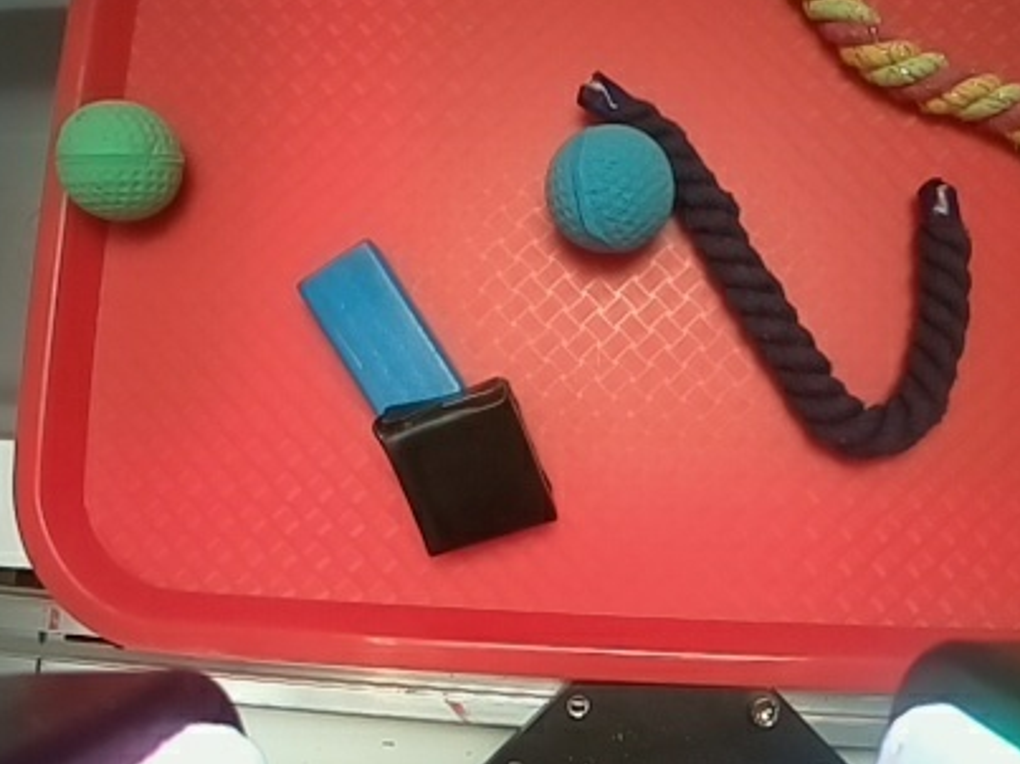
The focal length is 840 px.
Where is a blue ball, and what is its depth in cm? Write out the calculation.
Position in the image: (608, 191)
Endpoints: (609, 125), (609, 251)
Apparent size = 251 - 125 = 126 px
Real size ~ 4.1 cm
Depth = focal length * real size / apparent size = 840 * 4.1 / 126 = 27.3 cm
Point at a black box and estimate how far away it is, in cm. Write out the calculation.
Position in the image: (466, 466)
Endpoints: (439, 400), (493, 536)
Apparent size = sqrt((493 - 439)**2 + (536 - 400)**2) = 146 px
Real size ~ 4.8 cm
Depth = focal length * real size / apparent size = 840 * 4.8 / 146 = 27.6 cm
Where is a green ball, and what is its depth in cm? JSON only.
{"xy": [120, 158], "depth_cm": 27.8}
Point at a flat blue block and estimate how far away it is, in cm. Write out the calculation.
Position in the image: (373, 325)
Endpoints: (342, 361), (419, 312)
Apparent size = sqrt((419 - 342)**2 + (361 - 312)**2) = 91 px
Real size ~ 3.1 cm
Depth = focal length * real size / apparent size = 840 * 3.1 / 91 = 28.6 cm
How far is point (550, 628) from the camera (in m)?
0.28
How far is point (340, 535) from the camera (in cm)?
29.5
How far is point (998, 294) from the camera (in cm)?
29.1
